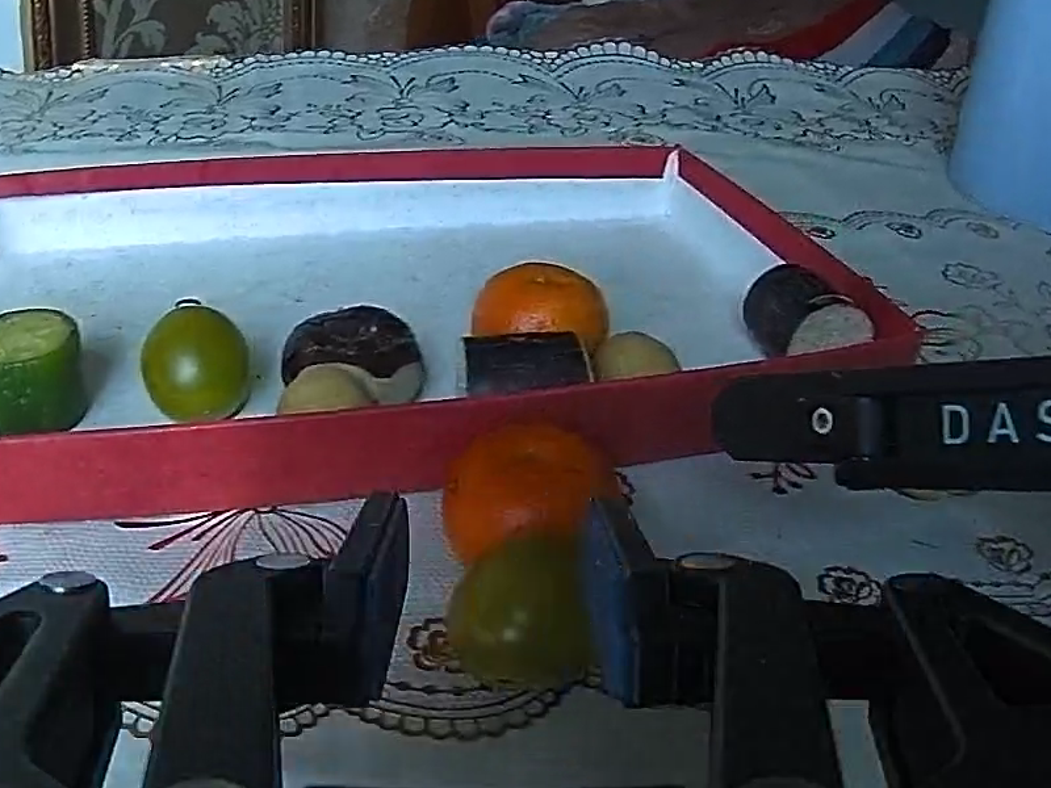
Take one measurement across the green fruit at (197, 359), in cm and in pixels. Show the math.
Actual size: about 3.2 cm
Edge pixels: (139, 363), (248, 357)
Apparent size = sqrt((248 - 139)^2 + (363 - 357)^2) = 109 px
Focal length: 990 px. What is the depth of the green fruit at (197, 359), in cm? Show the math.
Depth = focal length * actual size / apparent size = 990 * 3.2 / 109 = 29.1 cm
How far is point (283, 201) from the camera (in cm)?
40.5
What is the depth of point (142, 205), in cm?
38.7
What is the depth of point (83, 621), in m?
0.086
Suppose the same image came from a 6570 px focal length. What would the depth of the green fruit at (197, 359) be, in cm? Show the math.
Depth = focal length * actual size / apparent size = 6570 * 3.2 / 109 = 192.9 cm
